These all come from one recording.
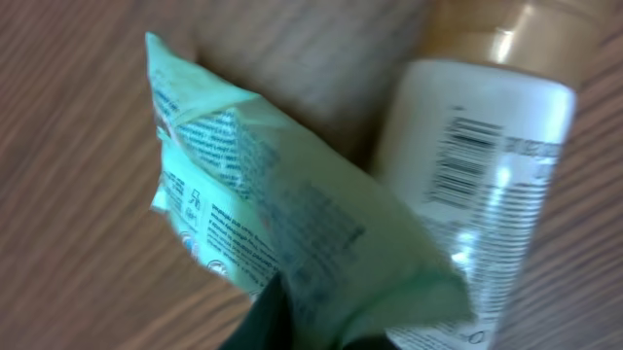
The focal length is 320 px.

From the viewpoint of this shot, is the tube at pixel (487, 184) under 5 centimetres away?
no
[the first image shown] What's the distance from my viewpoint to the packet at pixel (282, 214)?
about 8.4 centimetres
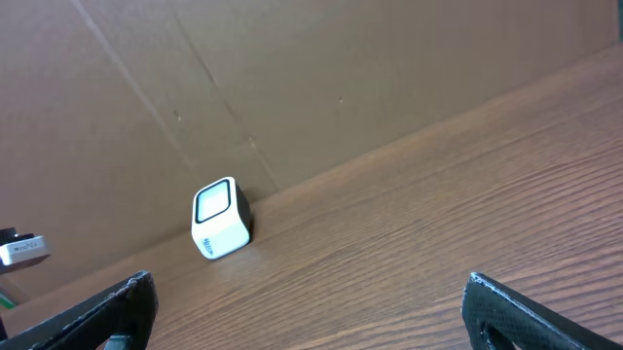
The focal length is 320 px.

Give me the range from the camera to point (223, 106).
about 61.3 centimetres
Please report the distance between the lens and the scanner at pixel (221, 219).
about 53.1 centimetres
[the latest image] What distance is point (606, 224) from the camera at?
about 27.9 centimetres
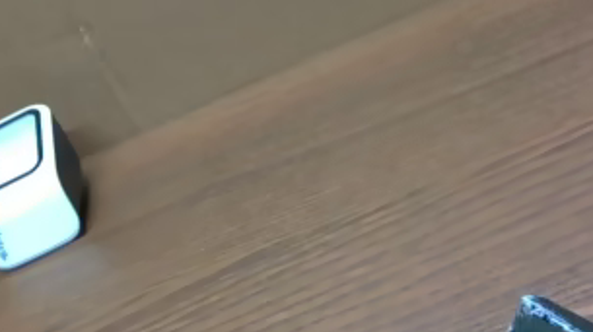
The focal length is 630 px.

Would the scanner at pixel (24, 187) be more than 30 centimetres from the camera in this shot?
yes
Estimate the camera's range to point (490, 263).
about 35.0 centimetres
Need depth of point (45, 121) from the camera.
about 55.2 centimetres
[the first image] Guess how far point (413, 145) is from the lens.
about 9.9 centimetres
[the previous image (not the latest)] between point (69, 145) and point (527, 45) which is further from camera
point (69, 145)
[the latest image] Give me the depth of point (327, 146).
about 49.8 centimetres
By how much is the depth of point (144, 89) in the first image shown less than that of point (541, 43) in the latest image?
35.2 centimetres
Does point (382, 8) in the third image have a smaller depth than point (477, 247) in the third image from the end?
no
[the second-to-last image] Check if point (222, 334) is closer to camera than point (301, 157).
yes
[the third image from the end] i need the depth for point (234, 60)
about 14.1 centimetres
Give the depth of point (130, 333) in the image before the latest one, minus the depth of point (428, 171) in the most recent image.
-34.6 centimetres
